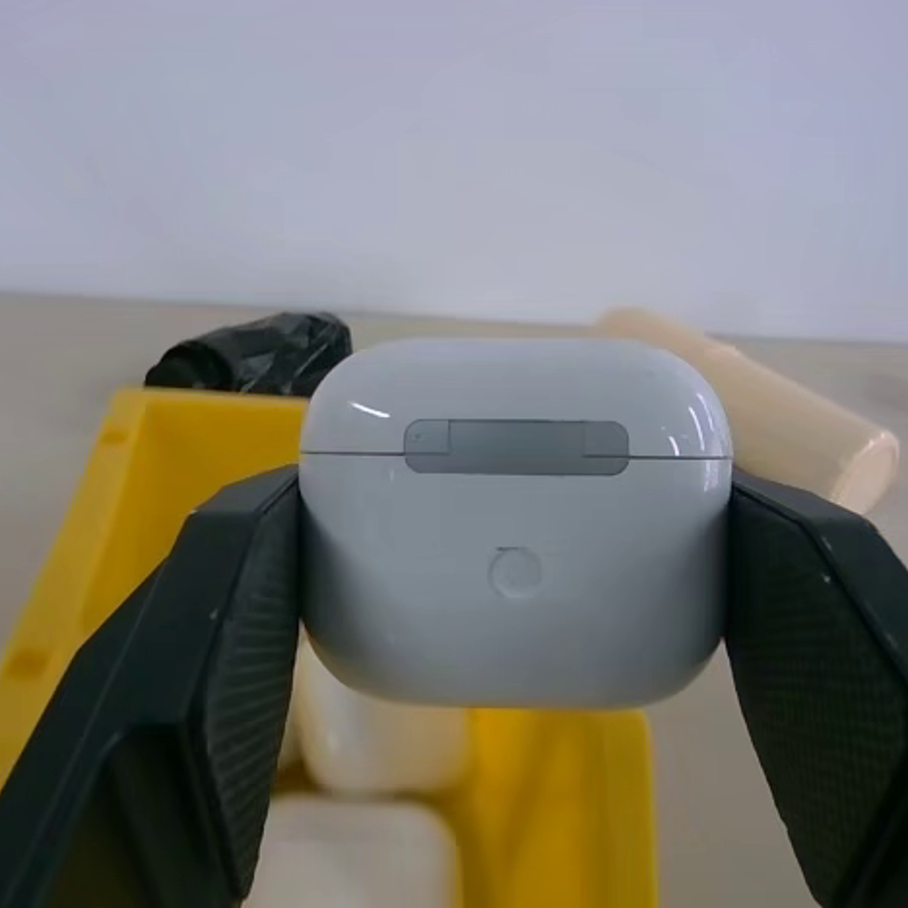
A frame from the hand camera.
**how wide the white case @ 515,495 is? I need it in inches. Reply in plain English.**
Roughly 1.9in.

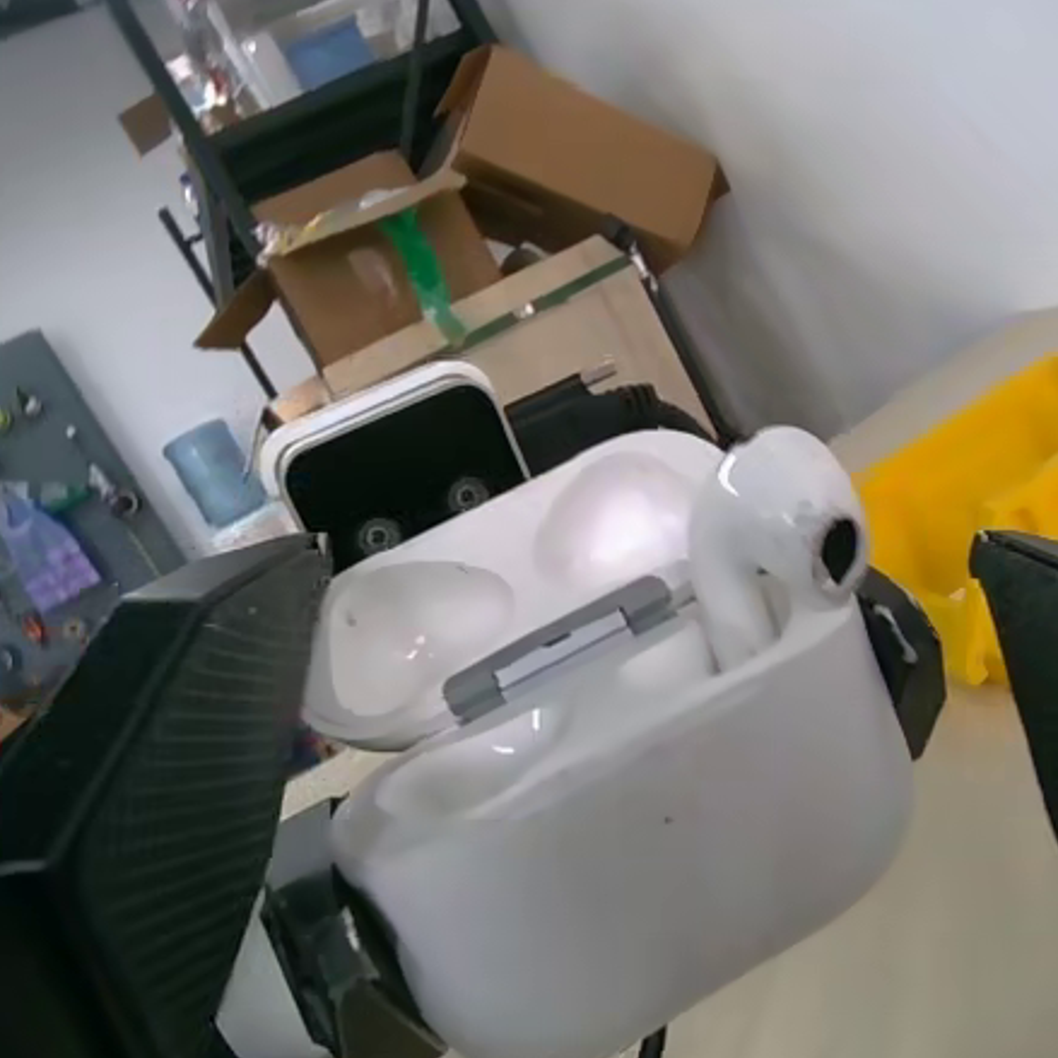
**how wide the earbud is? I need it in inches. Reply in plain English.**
Roughly 0.7in.

